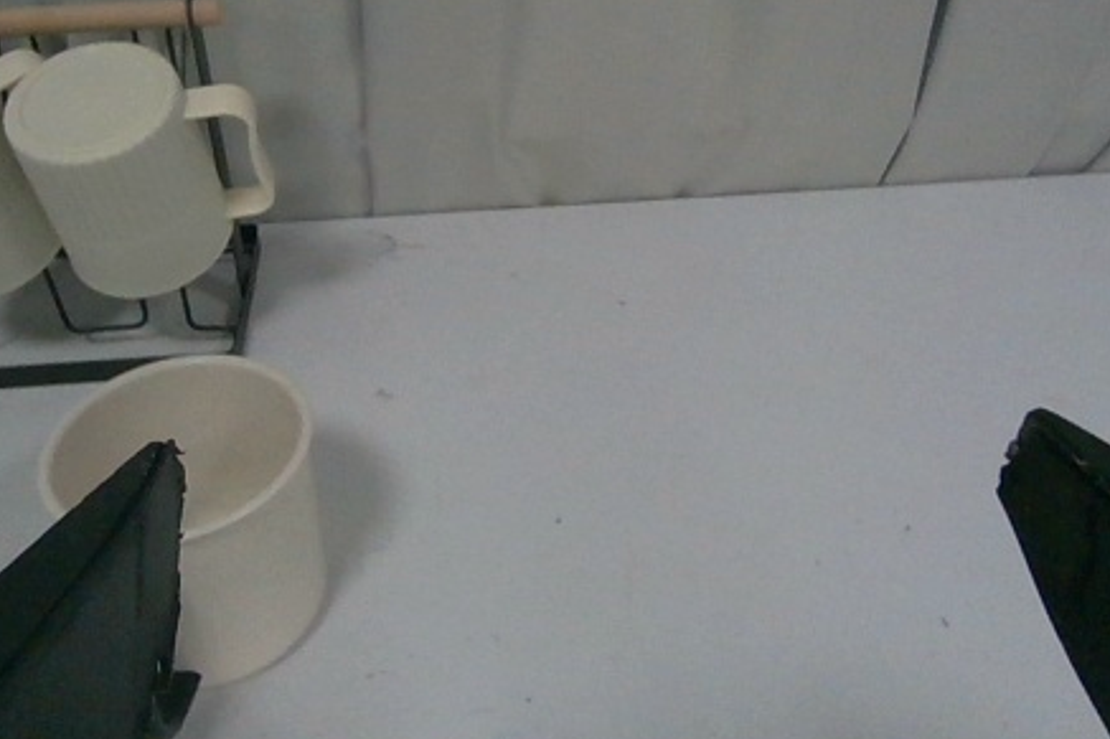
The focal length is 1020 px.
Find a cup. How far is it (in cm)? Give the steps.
Location: (234, 422)
Edge pixels: (114, 380), (312, 619)
Span in pixels = √((312 - 114)² + (619 - 380)²) = 310 px
True span ≈ 11.6 cm
Distance from the camera = focal length · true span / span in pixels = 1020 · 11.6 / 310 = 38.2 cm
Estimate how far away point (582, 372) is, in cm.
51.4
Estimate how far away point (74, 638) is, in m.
0.077
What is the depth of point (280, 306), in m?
0.567
